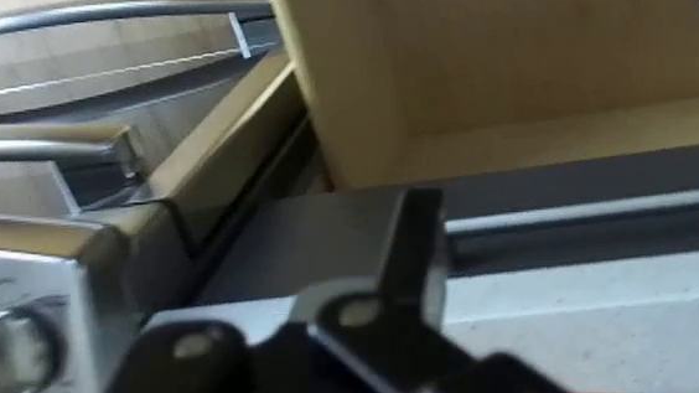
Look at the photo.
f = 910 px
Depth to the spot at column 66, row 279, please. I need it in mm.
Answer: About 547 mm.
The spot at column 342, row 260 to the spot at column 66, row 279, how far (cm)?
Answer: Roughly 16.3 cm.
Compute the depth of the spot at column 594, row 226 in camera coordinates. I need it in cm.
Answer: I'd estimate 53.3 cm.
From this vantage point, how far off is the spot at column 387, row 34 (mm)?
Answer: About 921 mm from the camera.
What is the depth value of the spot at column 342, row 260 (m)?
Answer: 0.609 m.
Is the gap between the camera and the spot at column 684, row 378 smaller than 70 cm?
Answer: Yes.
